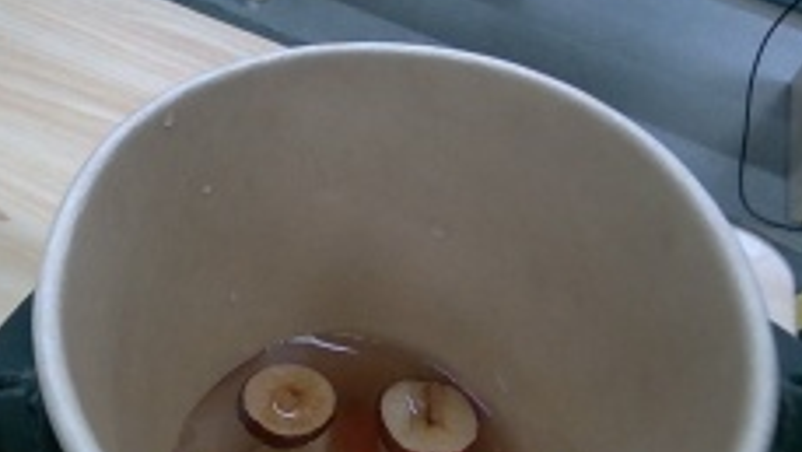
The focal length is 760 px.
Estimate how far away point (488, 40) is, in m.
1.70
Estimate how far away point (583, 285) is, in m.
0.10
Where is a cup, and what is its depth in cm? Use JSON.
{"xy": [393, 190], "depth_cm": 11.5}
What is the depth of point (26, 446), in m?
0.07
